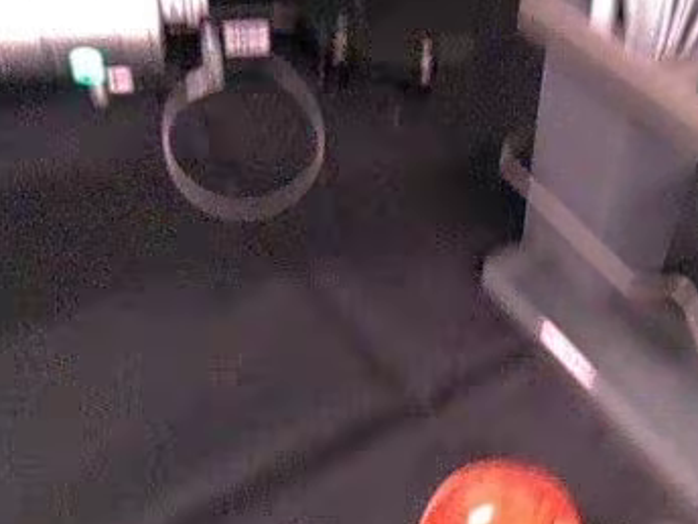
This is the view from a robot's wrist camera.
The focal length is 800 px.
The image puts the surface at x=179, y=405 at a depth of 368 mm.
From the lens, the surface at x=199, y=57 is about 391 mm away.
Between the surface at x=410, y=506 and the surface at x=636, y=17, the greater distance from the camera belongs to the surface at x=410, y=506.
The image puts the surface at x=84, y=242 at a depth of 444 mm.
distance from the surface at x=410, y=506 to the surface at x=435, y=108 is roughly 281 mm
